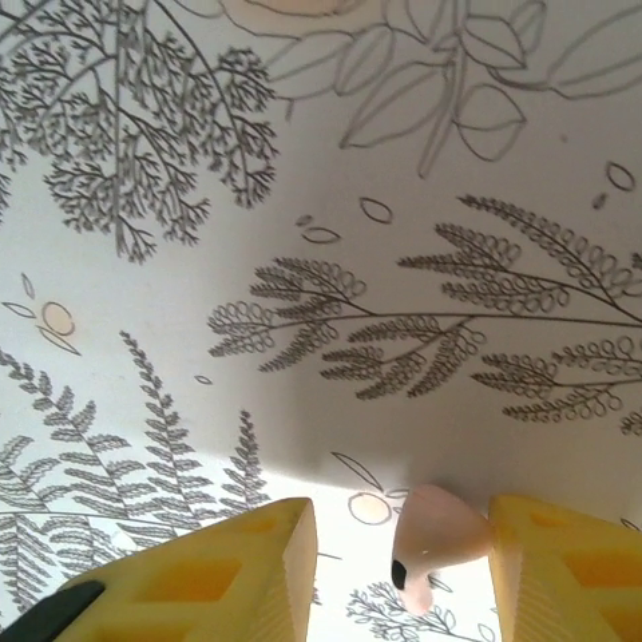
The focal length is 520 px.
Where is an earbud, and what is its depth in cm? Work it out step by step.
Position in the image: (439, 537)
Edge pixels: (391, 576), (469, 504)
Apparent size = sqrt((469 - 391)**2 + (576 - 504)**2) = 106 px
Actual size ~ 1.9 cm
Depth = focal length * actual size / apparent size = 520 * 1.9 / 106 = 9.3 cm
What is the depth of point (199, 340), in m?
0.098
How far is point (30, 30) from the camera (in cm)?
8.4
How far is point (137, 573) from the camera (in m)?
0.065
